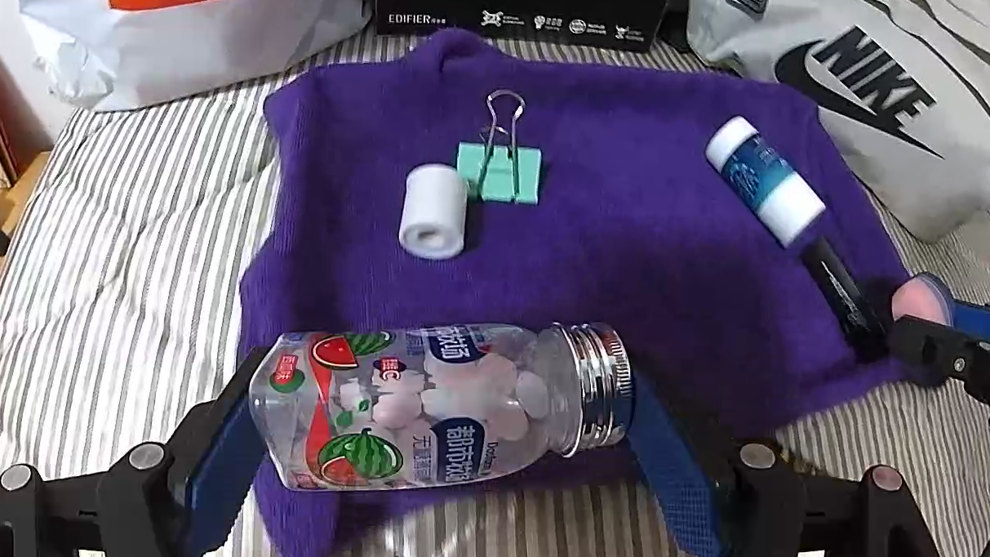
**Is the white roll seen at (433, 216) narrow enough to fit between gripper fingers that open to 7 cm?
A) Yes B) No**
A)

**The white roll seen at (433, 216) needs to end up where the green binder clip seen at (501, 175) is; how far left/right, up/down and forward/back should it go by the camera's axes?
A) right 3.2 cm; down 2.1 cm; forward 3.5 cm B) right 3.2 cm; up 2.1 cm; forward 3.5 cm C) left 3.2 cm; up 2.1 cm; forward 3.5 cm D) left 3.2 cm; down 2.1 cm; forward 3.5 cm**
B)

